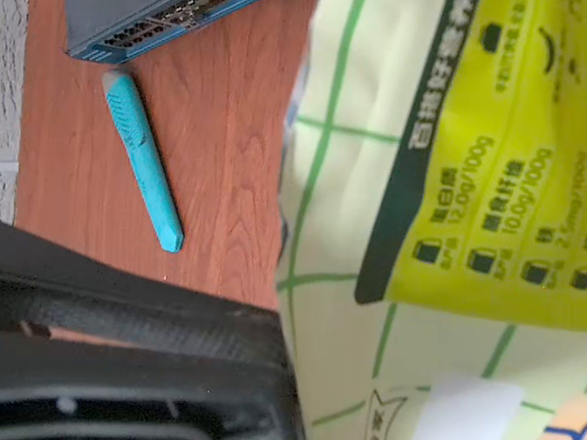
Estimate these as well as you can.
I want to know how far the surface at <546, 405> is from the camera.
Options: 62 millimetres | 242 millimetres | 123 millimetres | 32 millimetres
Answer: 123 millimetres
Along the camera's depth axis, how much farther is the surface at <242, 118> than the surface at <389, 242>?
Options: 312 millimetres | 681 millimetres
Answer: 312 millimetres
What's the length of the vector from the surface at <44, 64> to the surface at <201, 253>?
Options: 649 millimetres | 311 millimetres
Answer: 311 millimetres
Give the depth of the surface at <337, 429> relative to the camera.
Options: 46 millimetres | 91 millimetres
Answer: 91 millimetres
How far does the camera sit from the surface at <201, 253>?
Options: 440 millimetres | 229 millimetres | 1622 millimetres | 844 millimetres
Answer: 440 millimetres
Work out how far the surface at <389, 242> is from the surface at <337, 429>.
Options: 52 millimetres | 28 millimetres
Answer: 28 millimetres
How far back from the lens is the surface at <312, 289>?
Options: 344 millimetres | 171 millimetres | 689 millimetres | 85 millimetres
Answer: 85 millimetres
